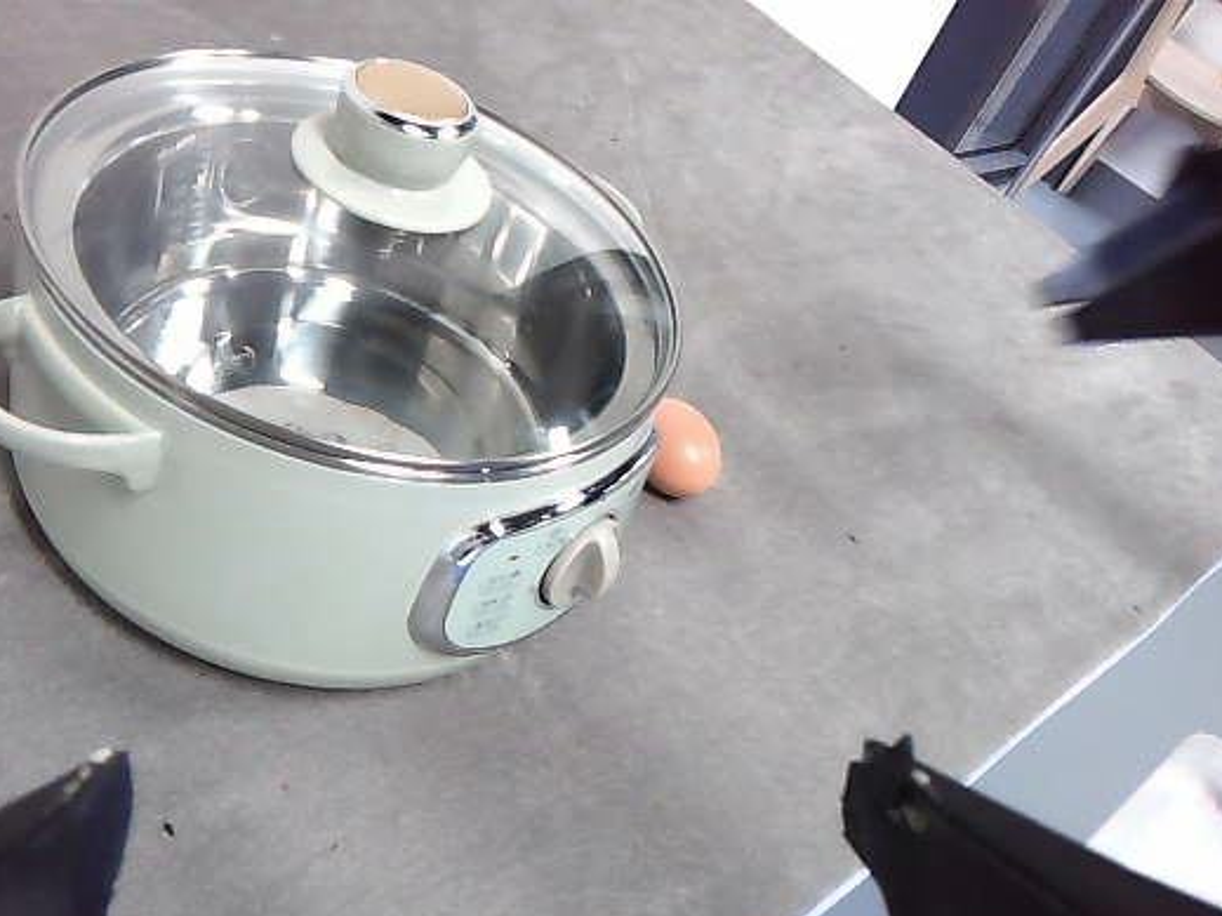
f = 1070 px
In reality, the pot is 22.1 centimetres wide.
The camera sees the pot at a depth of 32.5 centimetres.
